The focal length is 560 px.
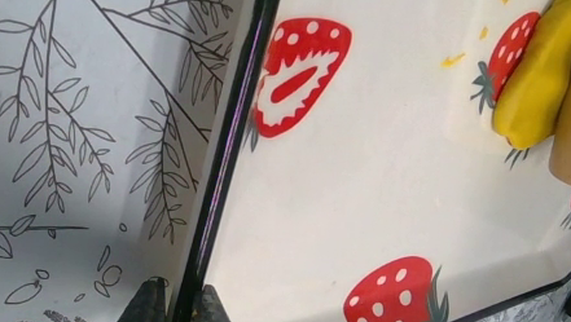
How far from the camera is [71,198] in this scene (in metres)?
0.119

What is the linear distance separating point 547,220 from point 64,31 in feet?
1.029

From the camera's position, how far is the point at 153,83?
12.4 centimetres

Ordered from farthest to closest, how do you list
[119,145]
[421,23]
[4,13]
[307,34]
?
[421,23] > [307,34] > [119,145] > [4,13]

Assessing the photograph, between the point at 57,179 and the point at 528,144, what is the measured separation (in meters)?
0.218

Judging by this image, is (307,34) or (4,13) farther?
(307,34)

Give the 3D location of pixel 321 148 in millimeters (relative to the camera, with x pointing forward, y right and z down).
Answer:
(174, 10, -3)

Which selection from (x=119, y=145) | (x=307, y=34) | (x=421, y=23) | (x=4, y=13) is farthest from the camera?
(x=421, y=23)

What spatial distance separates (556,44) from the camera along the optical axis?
240 millimetres

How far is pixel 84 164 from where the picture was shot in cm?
11.9

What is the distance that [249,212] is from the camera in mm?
161

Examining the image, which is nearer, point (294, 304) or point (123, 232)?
point (123, 232)

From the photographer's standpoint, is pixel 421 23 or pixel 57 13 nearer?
pixel 57 13

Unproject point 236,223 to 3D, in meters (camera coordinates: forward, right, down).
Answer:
(0.159, -0.015, 0.018)

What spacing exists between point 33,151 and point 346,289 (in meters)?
0.144

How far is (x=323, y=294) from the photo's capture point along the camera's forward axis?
0.686 ft

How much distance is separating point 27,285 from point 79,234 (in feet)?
0.055

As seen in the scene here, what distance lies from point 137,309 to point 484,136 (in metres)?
0.180

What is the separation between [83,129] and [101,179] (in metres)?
0.013

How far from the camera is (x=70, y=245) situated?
12.3cm

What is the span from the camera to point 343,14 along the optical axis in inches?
6.17

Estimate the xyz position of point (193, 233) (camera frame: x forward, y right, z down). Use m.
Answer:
(0.143, -0.024, 0.019)

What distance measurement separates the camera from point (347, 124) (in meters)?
0.178
